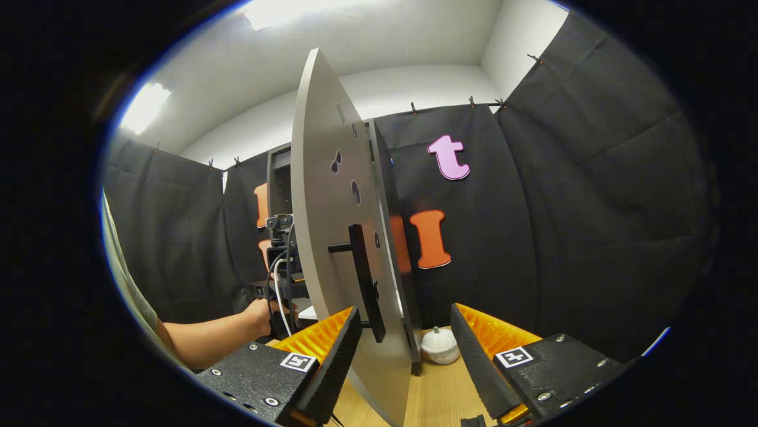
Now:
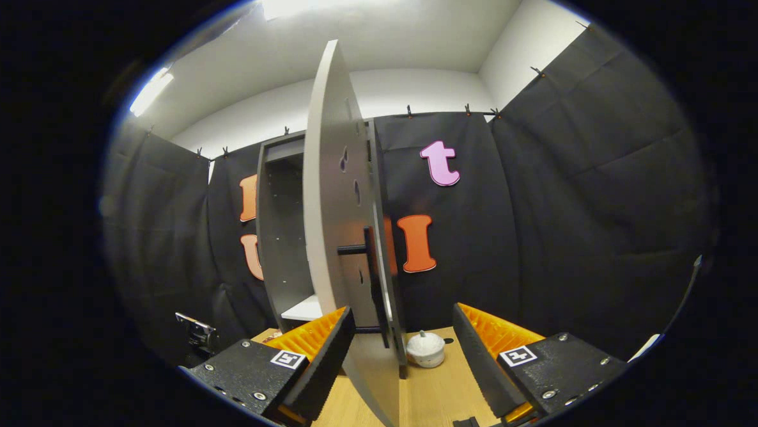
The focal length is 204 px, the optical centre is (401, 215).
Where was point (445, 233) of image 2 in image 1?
[459, 228]
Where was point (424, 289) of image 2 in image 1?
[439, 284]
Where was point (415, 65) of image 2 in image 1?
[415, 62]
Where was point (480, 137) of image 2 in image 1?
[487, 128]
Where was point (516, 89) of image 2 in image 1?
[518, 78]
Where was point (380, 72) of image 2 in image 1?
[381, 71]
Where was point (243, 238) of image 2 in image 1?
[260, 244]
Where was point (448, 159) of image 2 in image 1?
[457, 152]
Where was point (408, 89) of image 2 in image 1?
[411, 87]
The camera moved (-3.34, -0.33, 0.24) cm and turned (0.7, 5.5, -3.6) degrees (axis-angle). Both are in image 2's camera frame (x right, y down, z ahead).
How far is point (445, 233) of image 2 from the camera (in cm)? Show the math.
In image 1: (459, 228)
Lens distortion: small
With the camera's turn undone = (459, 228) rotated by (-0.7, -5.5, 3.6) degrees = (437, 233)
Parallax in x = 437 - 445 = -8 px, too small to triangulate
Estimated depth ≈ 89.1 cm
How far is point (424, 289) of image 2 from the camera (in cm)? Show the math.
In image 1: (439, 284)
Lens distortion: too large to triangulate
Estimated depth ≈ 84.9 cm
